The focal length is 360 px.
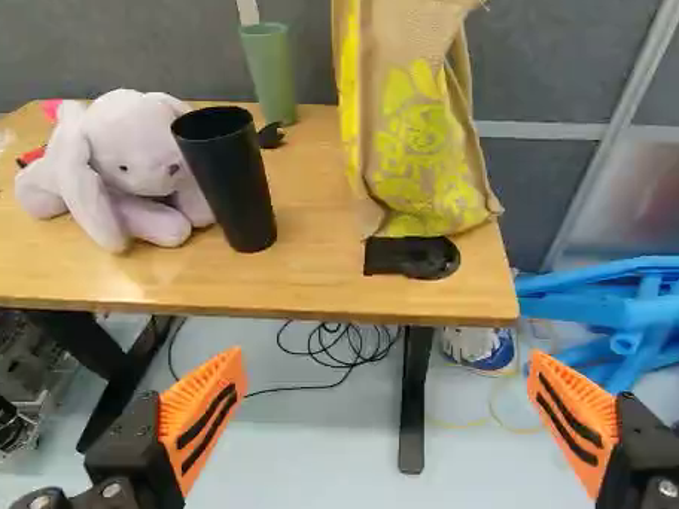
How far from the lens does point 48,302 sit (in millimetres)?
483

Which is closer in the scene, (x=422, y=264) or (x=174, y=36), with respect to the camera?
(x=422, y=264)

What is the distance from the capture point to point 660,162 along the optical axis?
0.864 meters

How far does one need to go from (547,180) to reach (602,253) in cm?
37.7

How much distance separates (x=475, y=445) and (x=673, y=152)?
3.064ft

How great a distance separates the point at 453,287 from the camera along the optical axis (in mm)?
433

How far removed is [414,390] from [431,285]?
2.141 feet

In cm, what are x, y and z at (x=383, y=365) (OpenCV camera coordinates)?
(14.1, 35.7, 110.9)

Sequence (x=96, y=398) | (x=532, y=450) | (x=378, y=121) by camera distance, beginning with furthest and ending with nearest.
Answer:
(x=96, y=398) > (x=532, y=450) > (x=378, y=121)

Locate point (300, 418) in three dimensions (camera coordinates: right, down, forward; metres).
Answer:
(-0.113, 0.476, 1.013)

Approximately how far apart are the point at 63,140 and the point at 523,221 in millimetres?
1059

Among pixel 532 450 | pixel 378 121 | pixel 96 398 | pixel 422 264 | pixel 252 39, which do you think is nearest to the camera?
pixel 378 121

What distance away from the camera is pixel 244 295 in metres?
0.451

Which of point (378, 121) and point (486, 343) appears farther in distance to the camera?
point (486, 343)

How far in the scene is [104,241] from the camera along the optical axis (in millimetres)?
486

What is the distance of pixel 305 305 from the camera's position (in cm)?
42.9

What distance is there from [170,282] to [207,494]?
0.714 m

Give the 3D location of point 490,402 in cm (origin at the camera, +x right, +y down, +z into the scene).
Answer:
(44.3, 43.6, 97.0)

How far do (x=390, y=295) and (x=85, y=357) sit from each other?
2.993ft

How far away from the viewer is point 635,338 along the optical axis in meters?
0.720

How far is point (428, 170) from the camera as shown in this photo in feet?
1.371

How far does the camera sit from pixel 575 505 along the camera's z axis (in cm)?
75.7

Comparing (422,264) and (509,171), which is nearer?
(422,264)
